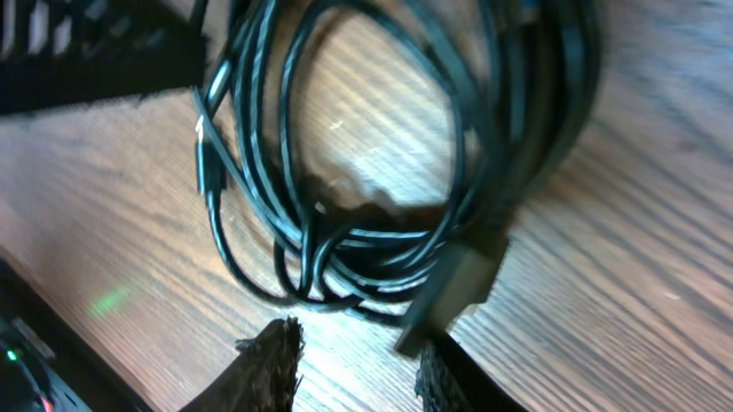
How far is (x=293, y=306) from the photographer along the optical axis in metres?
0.18

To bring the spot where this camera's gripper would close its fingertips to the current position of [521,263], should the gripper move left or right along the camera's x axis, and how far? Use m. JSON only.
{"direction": "right", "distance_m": 0.052}

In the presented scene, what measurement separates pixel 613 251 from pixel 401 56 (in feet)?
0.28

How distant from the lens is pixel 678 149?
3.65 inches

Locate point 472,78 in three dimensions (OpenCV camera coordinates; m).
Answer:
(0.032, -0.037, 0.108)

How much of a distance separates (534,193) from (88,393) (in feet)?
1.19

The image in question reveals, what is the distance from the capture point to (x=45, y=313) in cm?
32.0

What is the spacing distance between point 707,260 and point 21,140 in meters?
0.35

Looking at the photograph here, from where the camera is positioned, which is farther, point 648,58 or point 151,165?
point 151,165

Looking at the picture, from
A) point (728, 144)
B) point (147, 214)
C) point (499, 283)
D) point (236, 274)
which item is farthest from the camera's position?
point (147, 214)

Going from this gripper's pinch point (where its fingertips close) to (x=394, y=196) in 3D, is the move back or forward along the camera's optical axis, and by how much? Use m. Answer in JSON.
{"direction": "forward", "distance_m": 0.039}

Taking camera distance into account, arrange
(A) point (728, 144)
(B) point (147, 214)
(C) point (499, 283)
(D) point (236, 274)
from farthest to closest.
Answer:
1. (B) point (147, 214)
2. (D) point (236, 274)
3. (C) point (499, 283)
4. (A) point (728, 144)

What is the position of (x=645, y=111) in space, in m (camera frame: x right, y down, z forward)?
(0.072, -0.024, 0.093)

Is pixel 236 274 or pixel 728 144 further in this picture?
pixel 236 274

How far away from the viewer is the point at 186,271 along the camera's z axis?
21.0cm

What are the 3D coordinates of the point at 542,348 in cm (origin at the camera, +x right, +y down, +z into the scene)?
(6.3, 5.0, 12.9)

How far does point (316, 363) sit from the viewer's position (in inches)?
7.38

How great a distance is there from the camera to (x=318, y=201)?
0.15 m

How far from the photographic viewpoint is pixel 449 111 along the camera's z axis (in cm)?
11.4

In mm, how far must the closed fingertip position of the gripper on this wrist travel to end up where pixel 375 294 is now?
46

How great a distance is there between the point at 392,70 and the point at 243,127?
0.200 feet

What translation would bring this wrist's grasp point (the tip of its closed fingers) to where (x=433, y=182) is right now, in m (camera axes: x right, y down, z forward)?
(0.024, -0.042, 0.031)

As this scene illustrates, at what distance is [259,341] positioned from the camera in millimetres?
78

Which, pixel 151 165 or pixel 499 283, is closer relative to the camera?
pixel 499 283

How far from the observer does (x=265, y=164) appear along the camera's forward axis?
0.14 meters

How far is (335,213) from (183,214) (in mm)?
94
